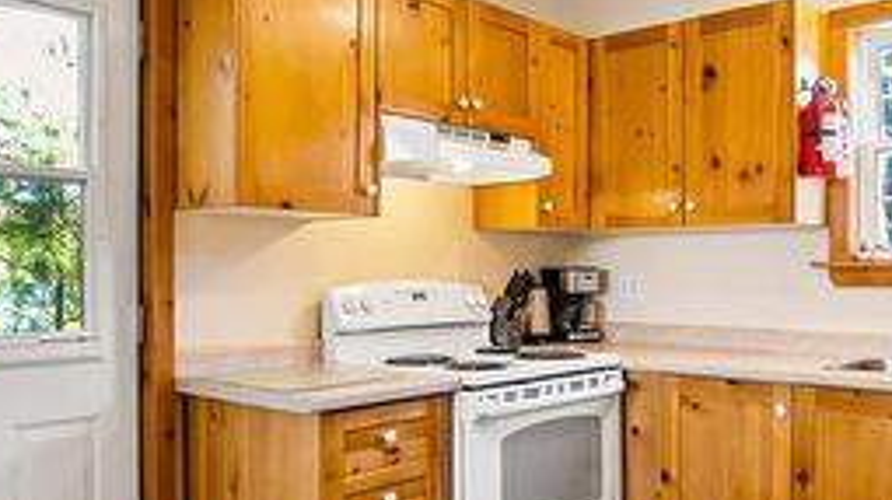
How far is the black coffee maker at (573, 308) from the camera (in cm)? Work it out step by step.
Opposite edges: (573, 264), (573, 341)
Physical size ≈ 33.7 cm
Size in the image = 341 - 264 = 77 px
Focal length ≈ 870 px
Depth = focal length × physical size / size in the image = 870 × 33.7 / 77 = 380.8 cm
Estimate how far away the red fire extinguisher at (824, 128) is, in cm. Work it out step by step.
Opposite edges: (822, 76), (822, 179)
Physical size ≈ 35.4 cm
Size in the image = 179 - 76 = 103 px
Depth = focal length × physical size / size in the image = 870 × 35.4 / 103 = 299.0 cm
